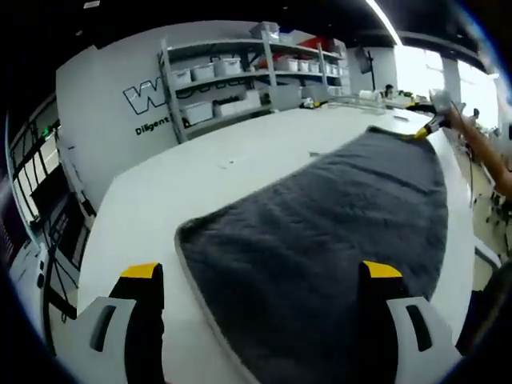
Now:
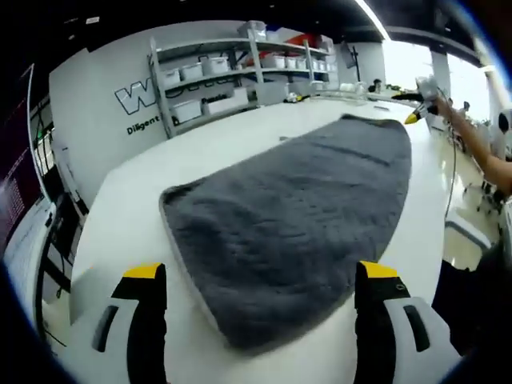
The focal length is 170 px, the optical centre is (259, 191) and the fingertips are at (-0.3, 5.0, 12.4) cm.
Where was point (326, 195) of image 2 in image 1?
[369, 233]
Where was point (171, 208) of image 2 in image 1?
[191, 247]
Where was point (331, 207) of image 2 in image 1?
[374, 249]
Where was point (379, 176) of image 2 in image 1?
[418, 207]
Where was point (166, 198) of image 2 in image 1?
[183, 235]
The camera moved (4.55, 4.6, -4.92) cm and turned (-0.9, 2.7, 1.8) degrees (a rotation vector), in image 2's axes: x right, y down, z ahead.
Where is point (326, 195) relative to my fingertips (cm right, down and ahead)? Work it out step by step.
Match in image 1: (369, 233)
Lens distortion: too large to triangulate
Depth by eye ≈ 22.5 cm
Right of the camera ≈ 9.4 cm
Down from the camera ≈ 0.6 cm
From the fingertips = (right, down, depth) − fingertips = (9.4, 0.6, 22.5) − (-0.3, 5.0, 12.4) = (9.7, -4.4, 10.1) cm
Between the fingers? no
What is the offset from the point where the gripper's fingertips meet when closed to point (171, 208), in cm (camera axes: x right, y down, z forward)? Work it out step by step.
Match in image 1: (191, 247)
Lens distortion: too large to triangulate
Depth by eye ≈ 25.1 cm
Right of the camera ≈ -14.5 cm
Down from the camera ≈ 2.8 cm
From the fingertips = (right, down, depth) − fingertips = (-14.5, 2.8, 25.1) − (-0.3, 5.0, 12.4) = (-14.2, -2.2, 12.7) cm
Between the fingers? no
